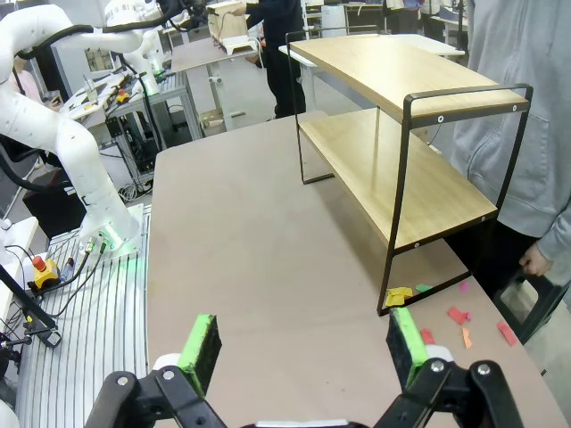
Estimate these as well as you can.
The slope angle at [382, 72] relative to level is 1°.
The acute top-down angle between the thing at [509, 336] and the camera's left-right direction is 72°.
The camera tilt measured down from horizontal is 41°.
